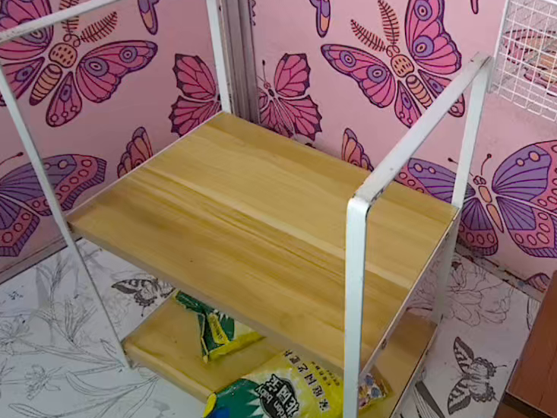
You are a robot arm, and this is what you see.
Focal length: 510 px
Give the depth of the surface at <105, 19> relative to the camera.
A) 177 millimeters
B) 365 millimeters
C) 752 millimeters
C
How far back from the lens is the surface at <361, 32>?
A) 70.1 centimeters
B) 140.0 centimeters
A
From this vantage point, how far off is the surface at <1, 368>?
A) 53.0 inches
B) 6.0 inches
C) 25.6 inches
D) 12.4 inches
C
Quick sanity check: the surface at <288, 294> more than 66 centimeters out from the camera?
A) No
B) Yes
A
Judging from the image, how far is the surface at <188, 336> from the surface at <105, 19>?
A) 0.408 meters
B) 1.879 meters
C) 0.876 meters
A
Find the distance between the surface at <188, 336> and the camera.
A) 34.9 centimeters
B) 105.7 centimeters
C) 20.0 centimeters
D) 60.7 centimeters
D
